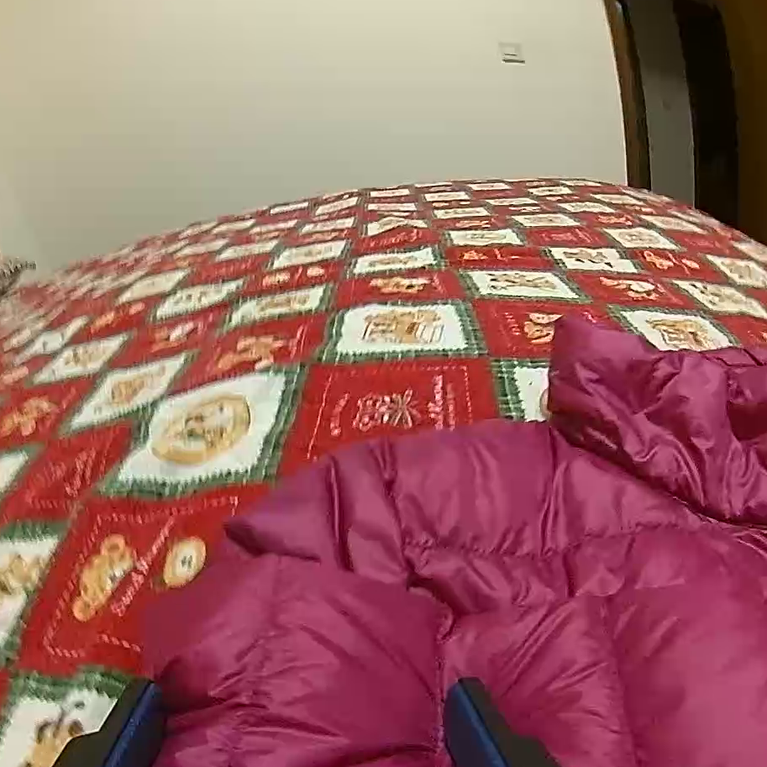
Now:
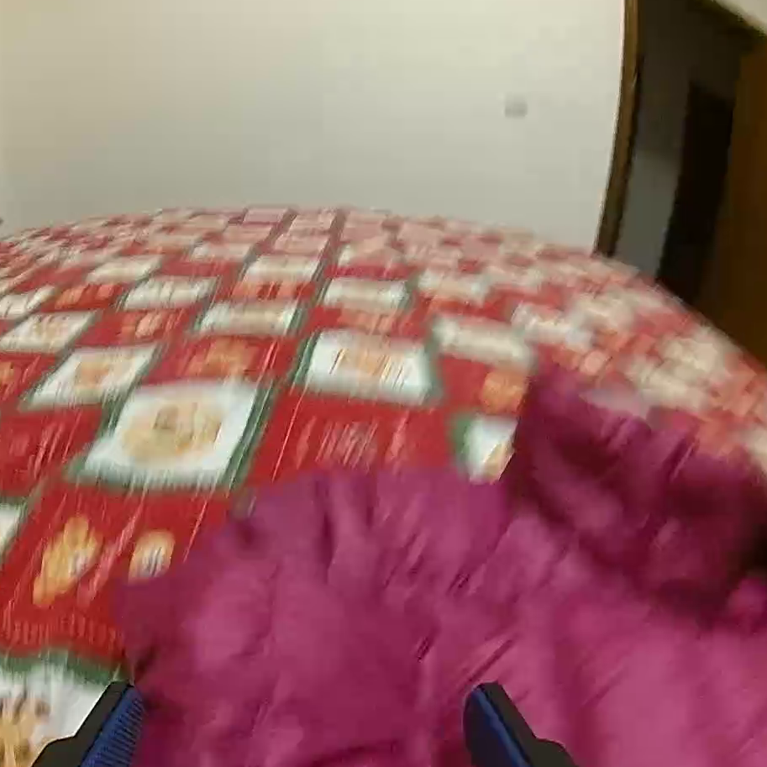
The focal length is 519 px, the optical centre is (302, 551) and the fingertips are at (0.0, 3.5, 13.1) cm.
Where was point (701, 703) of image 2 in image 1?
out of view
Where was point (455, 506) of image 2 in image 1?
[491, 463]
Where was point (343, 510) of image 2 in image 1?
[359, 490]
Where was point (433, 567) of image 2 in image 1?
[468, 534]
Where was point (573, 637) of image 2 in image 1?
[634, 589]
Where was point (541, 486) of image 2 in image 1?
[589, 426]
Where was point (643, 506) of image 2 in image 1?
[703, 431]
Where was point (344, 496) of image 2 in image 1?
[362, 474]
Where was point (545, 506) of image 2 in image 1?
[596, 446]
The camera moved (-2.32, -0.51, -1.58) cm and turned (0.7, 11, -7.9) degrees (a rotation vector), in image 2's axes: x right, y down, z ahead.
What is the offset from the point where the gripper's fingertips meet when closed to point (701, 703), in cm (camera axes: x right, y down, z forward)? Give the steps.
In image 1: out of view, so can't triangulate
Estimated depth ~ 13.9 cm
Right of the camera ~ 14.4 cm
Down from the camera ~ 5.5 cm
Offset = (right, down, depth) - fingertips = (14.4, 5.5, 13.9) - (0.0, 3.5, 13.1) = (14.4, 2.0, 0.8) cm
Would closing now pinch that exact spot? no
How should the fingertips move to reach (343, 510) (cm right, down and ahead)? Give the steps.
In image 1: (359, 490)
Lens distortion: small
With the camera's turn undone = (359, 490) rotated by (-0.7, -11, 7.9) degrees = (267, 498)
Disparity in x = 267 - 343 = -76 px
Pixels from centre = 267 - 302 = -35 px
Depth = (focal length * move right - pixels from centre * move ahead) / disparity = (519 * (-2.32) - (-35) * (-1.58)) / (-76) = (-1204.08 - 55.3) / (-76) = -1259.38 / (-76) = 16.6 cm
Right of the camera = (x - centre x) * depth / focal length = (343 - 302) * 16.6 / 519 = 1.3 cm
Down from the camera = (y - centre y) * depth / focal length = (510 - 551) * 16.6 / 519 = -1.3 cm
Offset = (right, down, depth) - fingertips = (1.3, -1.3, 16.6) - (0.0, 3.5, 13.1) = (1.3, -4.8, 3.5) cm
Would closing now pinch that exact spot? no
